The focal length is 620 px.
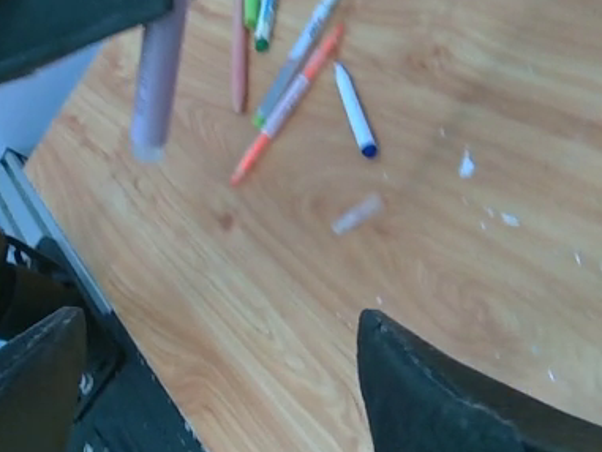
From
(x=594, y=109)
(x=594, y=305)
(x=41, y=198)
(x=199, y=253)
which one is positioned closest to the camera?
(x=594, y=305)

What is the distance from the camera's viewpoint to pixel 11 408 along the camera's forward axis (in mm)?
96

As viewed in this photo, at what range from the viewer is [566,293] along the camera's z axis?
0.951 feet

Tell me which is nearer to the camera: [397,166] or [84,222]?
[397,166]

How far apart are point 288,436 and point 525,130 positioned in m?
0.207

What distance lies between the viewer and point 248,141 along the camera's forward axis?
0.459 m

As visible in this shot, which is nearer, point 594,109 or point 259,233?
point 594,109

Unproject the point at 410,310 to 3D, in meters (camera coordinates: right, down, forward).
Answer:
(0.056, 0.045, 0.331)

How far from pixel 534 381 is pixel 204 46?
1.292 feet

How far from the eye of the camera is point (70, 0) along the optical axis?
0.157 meters

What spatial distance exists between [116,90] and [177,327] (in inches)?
11.77

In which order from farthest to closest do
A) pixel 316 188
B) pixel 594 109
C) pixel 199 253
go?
pixel 199 253 > pixel 316 188 > pixel 594 109

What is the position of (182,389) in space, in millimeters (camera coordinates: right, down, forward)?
(-79, 109, 402)

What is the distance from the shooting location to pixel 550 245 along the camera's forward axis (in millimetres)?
302

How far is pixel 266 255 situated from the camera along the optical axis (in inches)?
15.94

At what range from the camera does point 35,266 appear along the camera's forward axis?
0.534m

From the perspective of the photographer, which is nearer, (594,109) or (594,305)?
(594,305)

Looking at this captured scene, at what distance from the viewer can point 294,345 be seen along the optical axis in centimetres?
36.4

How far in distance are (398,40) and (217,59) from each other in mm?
179

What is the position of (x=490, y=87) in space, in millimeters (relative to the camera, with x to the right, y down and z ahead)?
(104, -76, 355)

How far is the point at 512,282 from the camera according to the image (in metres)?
0.306

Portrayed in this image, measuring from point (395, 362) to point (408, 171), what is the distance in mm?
257

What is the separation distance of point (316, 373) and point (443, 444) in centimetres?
25.9
